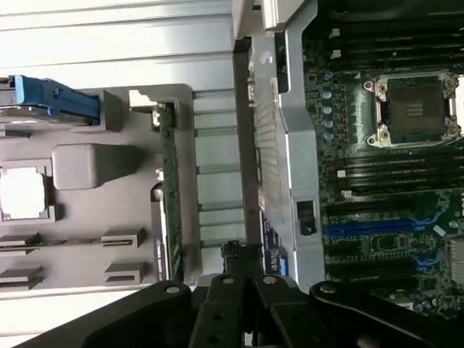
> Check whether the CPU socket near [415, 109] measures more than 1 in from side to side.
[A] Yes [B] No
[A] Yes
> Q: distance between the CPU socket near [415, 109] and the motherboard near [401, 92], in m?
0.022 m
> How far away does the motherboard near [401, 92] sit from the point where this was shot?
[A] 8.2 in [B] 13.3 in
[B] 13.3 in
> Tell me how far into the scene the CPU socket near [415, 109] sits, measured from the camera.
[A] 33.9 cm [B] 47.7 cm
[A] 33.9 cm
